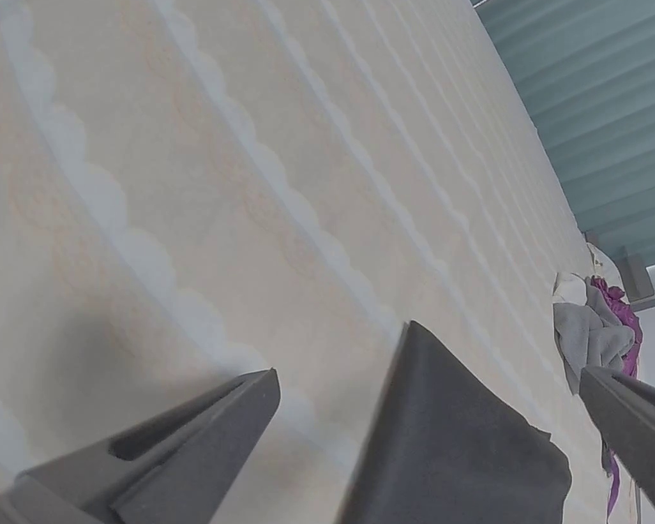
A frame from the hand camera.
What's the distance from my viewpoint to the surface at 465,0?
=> 0.830 m
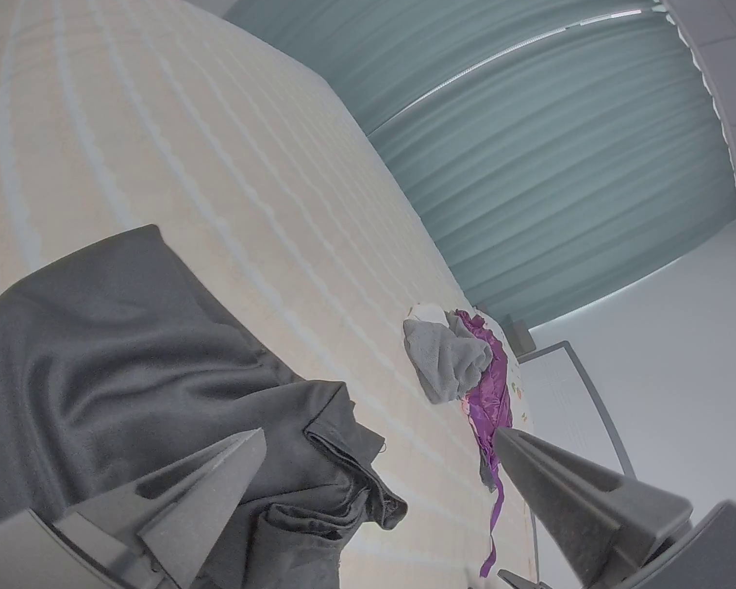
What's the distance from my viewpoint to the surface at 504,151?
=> 1.234 m
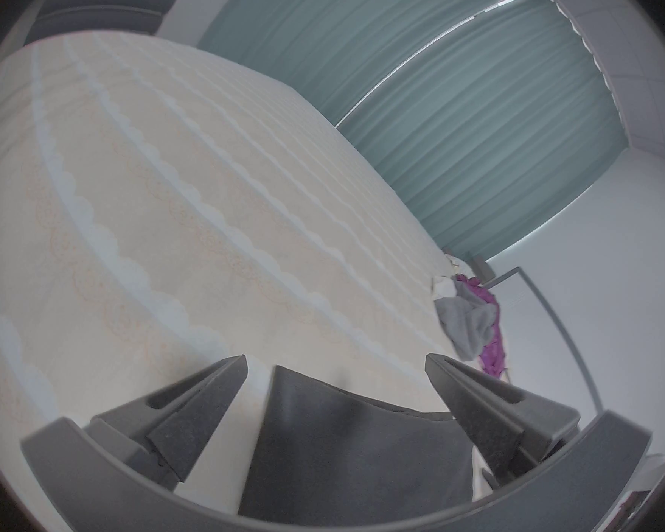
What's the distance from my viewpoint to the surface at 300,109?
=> 0.638 m
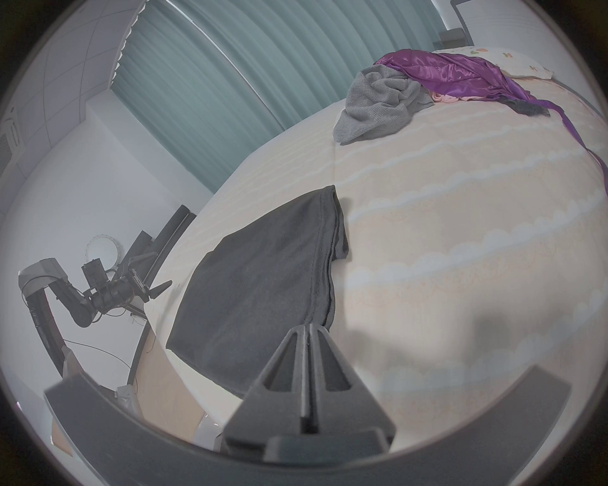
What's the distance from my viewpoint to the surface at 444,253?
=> 0.098 m
